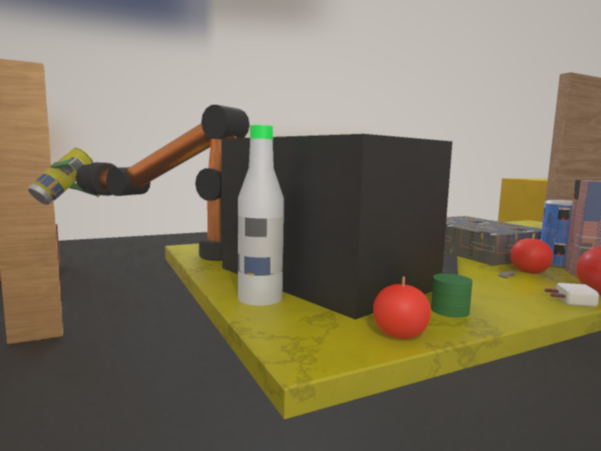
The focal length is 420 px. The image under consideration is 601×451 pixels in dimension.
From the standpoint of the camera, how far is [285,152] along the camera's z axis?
1.885ft

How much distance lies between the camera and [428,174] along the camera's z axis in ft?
1.884

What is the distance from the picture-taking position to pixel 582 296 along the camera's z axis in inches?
22.31

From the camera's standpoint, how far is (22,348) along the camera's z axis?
195.4 cm

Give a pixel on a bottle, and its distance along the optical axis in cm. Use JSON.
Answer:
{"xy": [261, 225], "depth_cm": 53.2}

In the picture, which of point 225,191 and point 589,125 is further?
point 589,125

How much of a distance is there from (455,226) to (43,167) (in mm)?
1873

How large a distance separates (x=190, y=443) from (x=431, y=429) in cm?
80.2

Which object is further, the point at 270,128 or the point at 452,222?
the point at 452,222

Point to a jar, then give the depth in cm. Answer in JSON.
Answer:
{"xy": [57, 179], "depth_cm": 98.4}

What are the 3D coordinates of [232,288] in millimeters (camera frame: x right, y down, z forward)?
(-100, 92, 618)

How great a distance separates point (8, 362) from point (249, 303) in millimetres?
1811

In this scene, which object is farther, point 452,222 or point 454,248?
point 452,222

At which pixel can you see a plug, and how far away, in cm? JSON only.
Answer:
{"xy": [575, 295], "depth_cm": 56.8}

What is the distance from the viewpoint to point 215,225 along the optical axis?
30.67 inches

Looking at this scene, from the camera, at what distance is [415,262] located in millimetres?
582

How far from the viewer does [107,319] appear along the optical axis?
2323 millimetres

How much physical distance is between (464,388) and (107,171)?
5.058 feet

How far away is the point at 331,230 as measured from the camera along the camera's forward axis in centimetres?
52.3

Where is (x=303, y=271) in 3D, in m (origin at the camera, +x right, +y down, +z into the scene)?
(0.005, 0.063, 0.569)

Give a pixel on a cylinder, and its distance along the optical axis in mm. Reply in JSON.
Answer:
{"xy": [451, 295], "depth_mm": 518}
